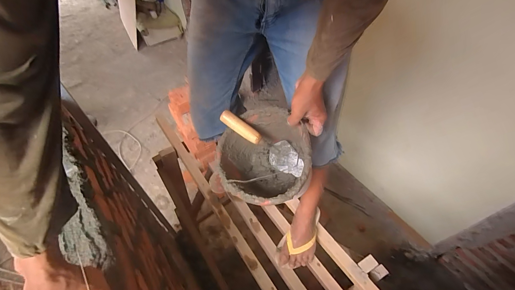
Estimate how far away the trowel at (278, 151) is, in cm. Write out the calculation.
Opposite edges: (221, 114), (300, 176)
Real span ~ 26.2 cm
Apparent span = sqrt((300 - 221)**2 + (176 - 114)**2) = 100 px
Focal length ~ 250 px
Depth = focal length * real span / apparent span = 250 * 26.2 / 100 = 65.5 cm
